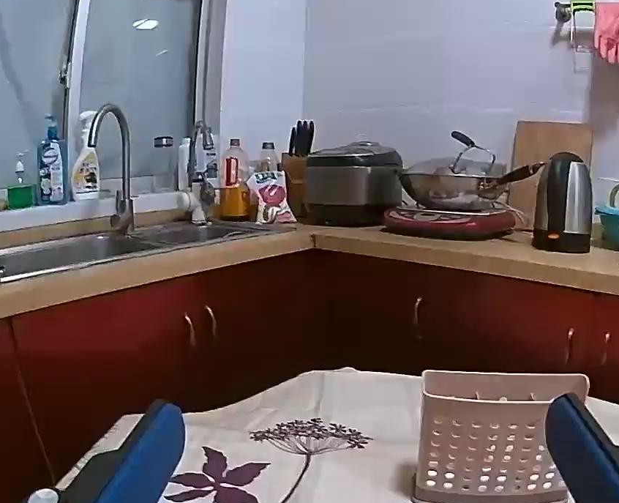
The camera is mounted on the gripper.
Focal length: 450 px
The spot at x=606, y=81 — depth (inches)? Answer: 43 inches
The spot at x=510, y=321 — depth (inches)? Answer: 34 inches
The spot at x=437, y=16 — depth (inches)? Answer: 57 inches
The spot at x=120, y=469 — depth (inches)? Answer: 3 inches
